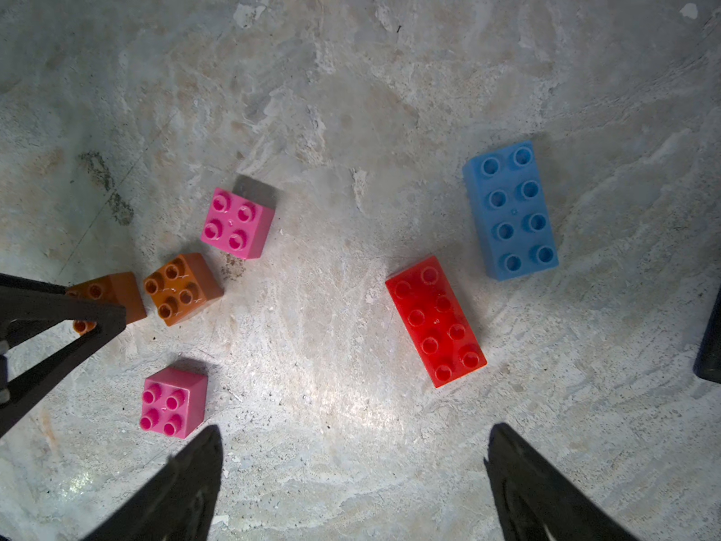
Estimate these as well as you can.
**Compared with the spot at (35, 483), is the spot at (505, 390) farther from the camera?**
No

**Estimate the camera's range to the spot at (425, 453). No need to be exact.**
About 20 centimetres

**What's the distance from my viewpoint to the spot at (243, 63)? No need to be exact.**
About 18 centimetres

**Could you estimate how far the spot at (50, 30) is from the camera? No need to be exact.**
About 19 centimetres

**the depth at the spot at (581, 168)? No need to be exact.**
About 17 centimetres

**Depth of the spot at (431, 422) from the viewer? No need to be exact.**
About 19 centimetres

